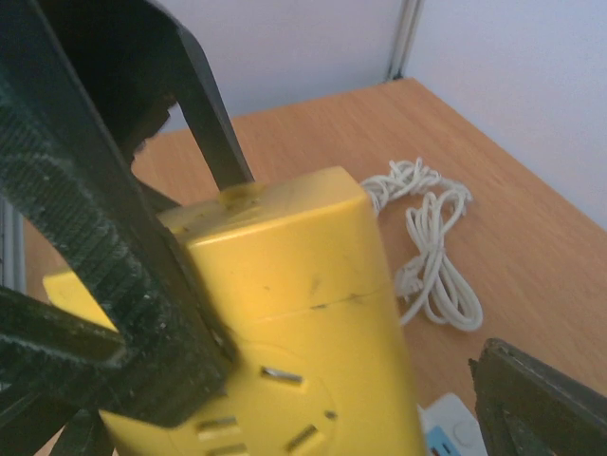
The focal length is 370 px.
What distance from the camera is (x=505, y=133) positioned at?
0.61 meters

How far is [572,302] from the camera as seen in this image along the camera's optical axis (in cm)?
43.2

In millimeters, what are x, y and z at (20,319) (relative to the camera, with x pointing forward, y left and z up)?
(57, 43, -15)

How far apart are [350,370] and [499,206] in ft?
1.77

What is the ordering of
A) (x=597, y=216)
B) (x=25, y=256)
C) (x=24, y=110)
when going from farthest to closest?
1. (x=597, y=216)
2. (x=25, y=256)
3. (x=24, y=110)

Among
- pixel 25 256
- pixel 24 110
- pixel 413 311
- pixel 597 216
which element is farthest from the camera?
pixel 597 216

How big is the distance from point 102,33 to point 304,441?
0.383ft

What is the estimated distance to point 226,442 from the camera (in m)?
0.07

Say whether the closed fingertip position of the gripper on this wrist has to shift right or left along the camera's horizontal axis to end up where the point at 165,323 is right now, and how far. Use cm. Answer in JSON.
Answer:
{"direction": "left", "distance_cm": 2.0}

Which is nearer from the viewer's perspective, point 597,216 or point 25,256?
point 25,256

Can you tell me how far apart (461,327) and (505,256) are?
0.461ft

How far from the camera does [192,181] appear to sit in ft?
1.72

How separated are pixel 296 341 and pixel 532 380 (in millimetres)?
48

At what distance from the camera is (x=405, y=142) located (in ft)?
2.01

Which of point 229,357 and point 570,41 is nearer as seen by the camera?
point 229,357

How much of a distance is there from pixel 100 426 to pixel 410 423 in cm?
6.6

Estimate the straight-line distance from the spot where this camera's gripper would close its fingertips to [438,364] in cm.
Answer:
33.2

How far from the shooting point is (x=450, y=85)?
2.228 feet

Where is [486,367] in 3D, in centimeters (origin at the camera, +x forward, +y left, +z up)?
(8.9, -4.5, -3.4)

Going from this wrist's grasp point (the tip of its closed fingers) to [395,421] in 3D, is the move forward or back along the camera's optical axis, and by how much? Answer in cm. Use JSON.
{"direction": "back", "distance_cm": 2.8}

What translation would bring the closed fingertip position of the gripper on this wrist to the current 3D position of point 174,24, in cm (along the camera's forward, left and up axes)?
(0.5, 3.5, 8.8)

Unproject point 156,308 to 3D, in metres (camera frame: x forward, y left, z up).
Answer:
(0.052, 0.020, -0.012)

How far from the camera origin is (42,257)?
0.43 m

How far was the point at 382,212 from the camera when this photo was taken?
50.7 centimetres

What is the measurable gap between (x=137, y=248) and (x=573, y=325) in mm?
501

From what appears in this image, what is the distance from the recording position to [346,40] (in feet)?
2.25

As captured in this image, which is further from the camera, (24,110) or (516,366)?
(516,366)
